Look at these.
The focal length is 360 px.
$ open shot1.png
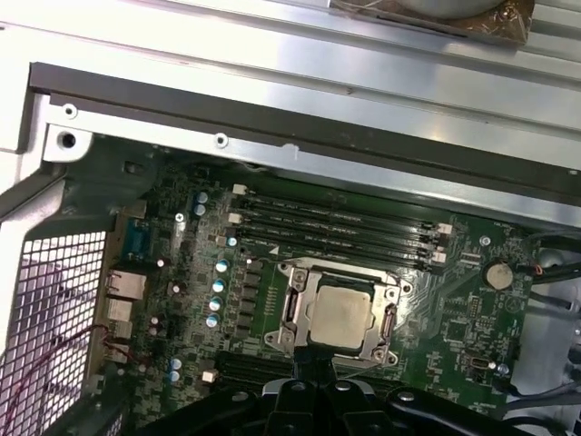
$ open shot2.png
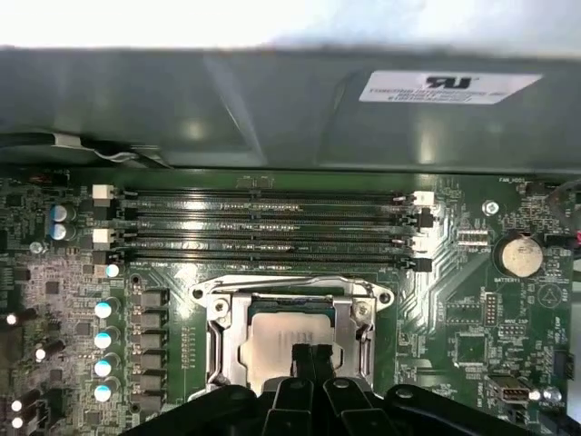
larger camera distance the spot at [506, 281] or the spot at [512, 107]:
spot at [506, 281]
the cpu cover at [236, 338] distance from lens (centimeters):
17.6
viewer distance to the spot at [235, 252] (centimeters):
18.0
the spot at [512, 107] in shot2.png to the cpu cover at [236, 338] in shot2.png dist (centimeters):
14.7
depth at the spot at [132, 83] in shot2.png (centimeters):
7.9
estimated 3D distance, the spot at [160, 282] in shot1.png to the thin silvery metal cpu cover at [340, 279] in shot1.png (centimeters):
13.4
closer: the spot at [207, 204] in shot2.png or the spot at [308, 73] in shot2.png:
spot at [308, 73] in shot2.png
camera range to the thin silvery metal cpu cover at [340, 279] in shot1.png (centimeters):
26.5
